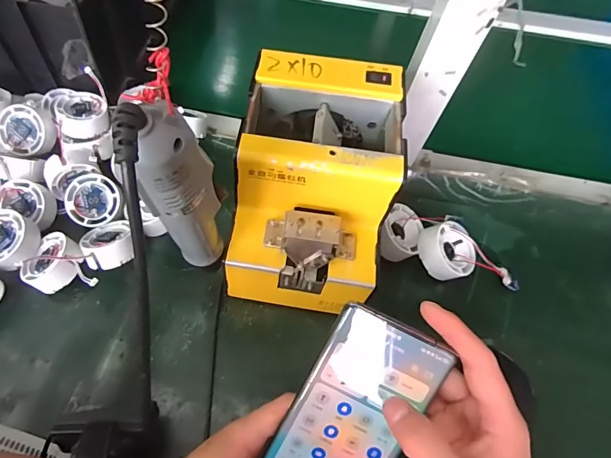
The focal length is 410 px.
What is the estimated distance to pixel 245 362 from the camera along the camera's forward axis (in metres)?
0.36

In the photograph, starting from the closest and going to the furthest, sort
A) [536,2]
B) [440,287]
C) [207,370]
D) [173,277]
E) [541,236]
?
[207,370] → [173,277] → [440,287] → [541,236] → [536,2]

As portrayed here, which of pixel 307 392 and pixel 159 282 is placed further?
pixel 159 282

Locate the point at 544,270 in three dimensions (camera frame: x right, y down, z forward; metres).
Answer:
(0.243, 0.044, 0.458)

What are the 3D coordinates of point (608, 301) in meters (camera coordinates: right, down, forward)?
(0.302, 0.074, 0.457)

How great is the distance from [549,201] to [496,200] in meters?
0.06

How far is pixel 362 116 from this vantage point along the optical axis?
14.44 inches

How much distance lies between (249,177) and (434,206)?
0.25 m

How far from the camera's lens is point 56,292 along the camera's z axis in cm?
36.1

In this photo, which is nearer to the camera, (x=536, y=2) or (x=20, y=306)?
(x=20, y=306)

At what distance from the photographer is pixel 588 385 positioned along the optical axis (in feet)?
1.31

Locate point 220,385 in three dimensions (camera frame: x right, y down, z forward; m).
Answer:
(-0.076, 0.138, 0.349)

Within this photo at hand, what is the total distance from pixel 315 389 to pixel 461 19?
304 mm

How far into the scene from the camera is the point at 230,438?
10.36 inches

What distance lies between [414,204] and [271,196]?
20.7 cm

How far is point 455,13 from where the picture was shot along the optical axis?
0.34 meters

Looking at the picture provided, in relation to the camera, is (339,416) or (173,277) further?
(173,277)

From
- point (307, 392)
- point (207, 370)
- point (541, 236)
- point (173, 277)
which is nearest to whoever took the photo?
point (307, 392)

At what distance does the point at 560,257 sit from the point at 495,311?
107 millimetres

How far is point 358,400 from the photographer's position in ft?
0.87

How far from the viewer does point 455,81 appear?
1.287 feet

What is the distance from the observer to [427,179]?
484 mm

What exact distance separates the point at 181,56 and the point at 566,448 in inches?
27.54
